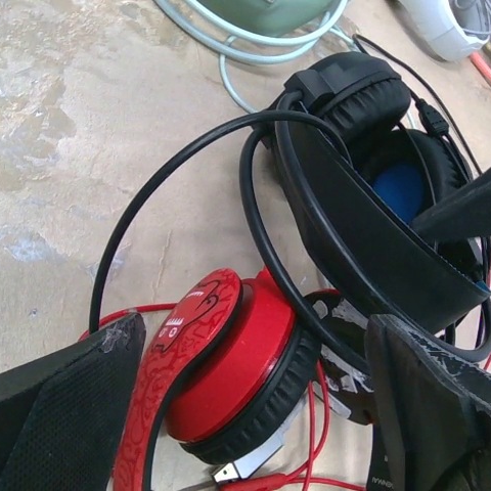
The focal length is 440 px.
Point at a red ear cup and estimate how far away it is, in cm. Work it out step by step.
Position in the image: (228, 411)
Opposite edges: (201, 458), (290, 308)
Apparent size = sqrt((290 - 201)**2 + (458 - 308)**2) = 174 px
Actual size ~ 7.2 cm
Depth = focal length * actual size / apparent size = 440 * 7.2 / 174 = 18.2 cm
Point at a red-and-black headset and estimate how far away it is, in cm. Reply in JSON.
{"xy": [225, 375], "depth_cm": 17.4}
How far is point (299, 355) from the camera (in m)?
0.19
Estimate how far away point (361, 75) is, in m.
0.27
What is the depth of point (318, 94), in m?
0.24
